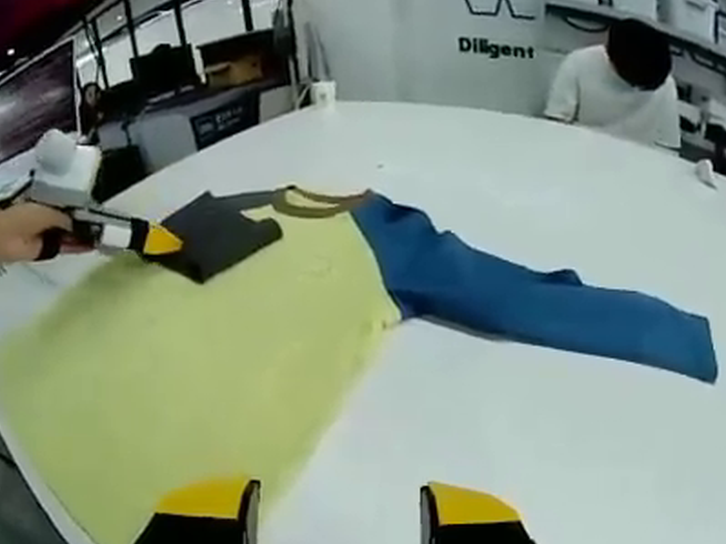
Is point column 108, row 28 farther from the camera than the blue sleeve located at column 544, row 310, or is it the other way around?
=> Point column 108, row 28.
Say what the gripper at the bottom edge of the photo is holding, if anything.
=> Nothing; its jaws are open
What's the length of the vector from point column 508, row 53 to the blue sleeve located at column 544, row 310?
=> 2.561 meters.
Please identify which of point column 397, row 153 and point column 508, row 53 is nearest the camera.
=> Point column 397, row 153.
how far away is point column 526, row 100 from the camera in this shot
=> 2.280 meters.
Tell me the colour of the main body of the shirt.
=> The body of the shirt is pale yellow-green.
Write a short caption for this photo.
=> Folding a long-sleeved shirt on a table
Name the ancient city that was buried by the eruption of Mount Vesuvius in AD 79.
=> Pompeii (Herculaneum was buried too)
